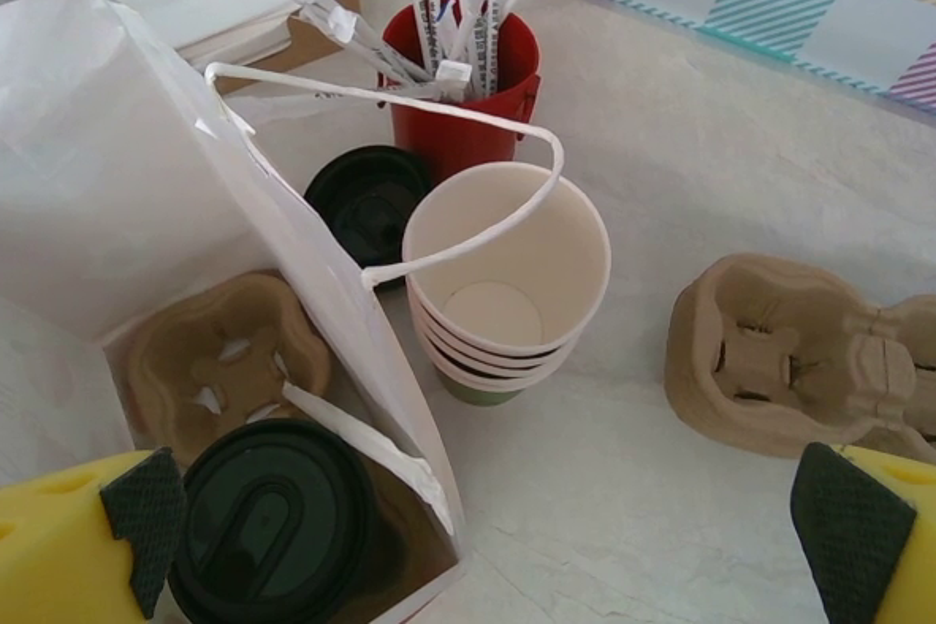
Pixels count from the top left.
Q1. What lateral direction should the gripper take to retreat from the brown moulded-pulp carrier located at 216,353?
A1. right

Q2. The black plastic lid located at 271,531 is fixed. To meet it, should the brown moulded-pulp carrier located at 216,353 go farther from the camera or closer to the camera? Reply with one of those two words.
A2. closer

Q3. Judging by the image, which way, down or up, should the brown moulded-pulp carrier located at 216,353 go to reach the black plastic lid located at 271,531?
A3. down

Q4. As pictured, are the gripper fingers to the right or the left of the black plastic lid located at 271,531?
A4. right

